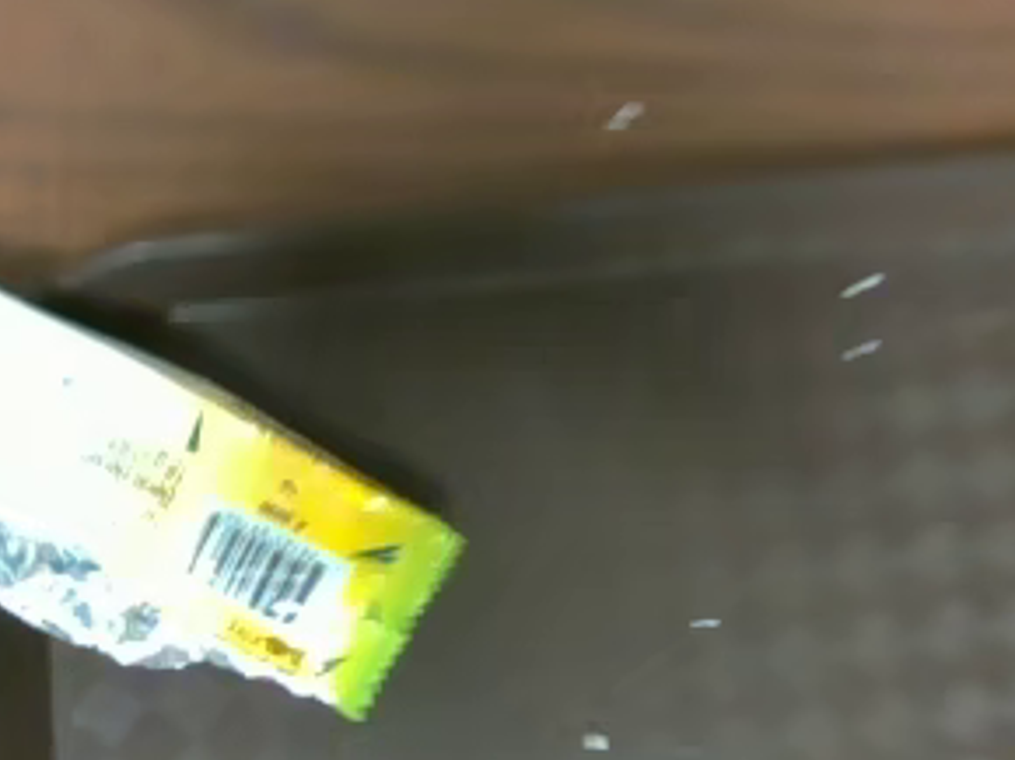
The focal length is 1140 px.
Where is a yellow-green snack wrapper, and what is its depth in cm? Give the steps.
Position in the image: (134, 513)
Opposite edges: (57, 636), (194, 380)
Size in the image = √((194 - 57)² + (636 - 380)²) = 290 px
Real size ≈ 5.8 cm
Distance = focal length × real size / size in the image = 1140 × 5.8 / 290 = 22.8 cm
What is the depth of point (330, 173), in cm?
27.0
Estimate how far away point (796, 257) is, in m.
0.270
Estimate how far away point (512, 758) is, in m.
0.245
